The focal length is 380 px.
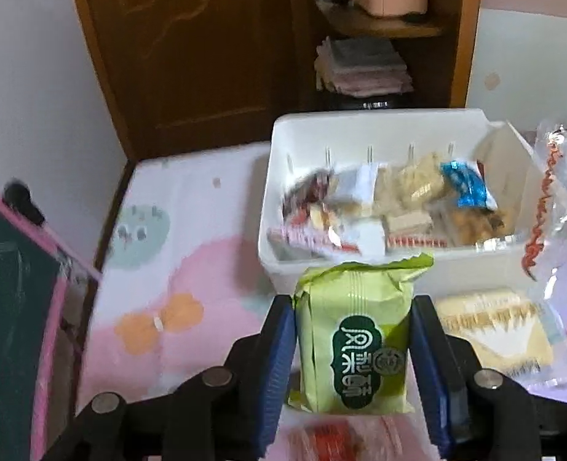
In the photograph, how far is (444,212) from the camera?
16.01 inches

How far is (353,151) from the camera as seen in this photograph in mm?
507

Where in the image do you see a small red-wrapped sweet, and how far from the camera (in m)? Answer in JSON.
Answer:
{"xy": [331, 450], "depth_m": 0.258}

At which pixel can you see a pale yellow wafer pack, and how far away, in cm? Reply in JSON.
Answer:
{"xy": [497, 330], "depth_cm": 30.2}

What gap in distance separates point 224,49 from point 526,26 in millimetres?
1113

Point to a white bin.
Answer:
(288, 253)

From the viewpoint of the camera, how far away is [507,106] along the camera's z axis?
3.108 ft

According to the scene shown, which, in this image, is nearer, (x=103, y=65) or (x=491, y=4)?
(x=491, y=4)

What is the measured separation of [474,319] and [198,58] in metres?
1.445

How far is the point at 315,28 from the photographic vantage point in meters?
1.328

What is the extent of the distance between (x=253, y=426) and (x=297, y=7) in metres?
1.484

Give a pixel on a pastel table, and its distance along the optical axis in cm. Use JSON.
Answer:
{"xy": [202, 287], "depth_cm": 42.2}

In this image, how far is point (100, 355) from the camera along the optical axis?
0.375 meters

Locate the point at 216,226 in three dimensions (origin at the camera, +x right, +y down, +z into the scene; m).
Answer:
(-0.087, -0.005, 0.485)

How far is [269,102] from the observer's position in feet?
5.200

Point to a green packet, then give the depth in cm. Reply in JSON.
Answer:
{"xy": [355, 336], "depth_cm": 10.9}

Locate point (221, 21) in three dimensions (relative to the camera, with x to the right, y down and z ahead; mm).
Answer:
(-272, -803, 1303)

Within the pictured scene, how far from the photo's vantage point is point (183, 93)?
1517mm

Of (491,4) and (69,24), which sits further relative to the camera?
(69,24)

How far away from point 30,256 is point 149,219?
28.5cm

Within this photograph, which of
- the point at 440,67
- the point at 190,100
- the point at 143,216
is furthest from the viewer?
the point at 190,100

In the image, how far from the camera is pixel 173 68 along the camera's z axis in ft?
4.677
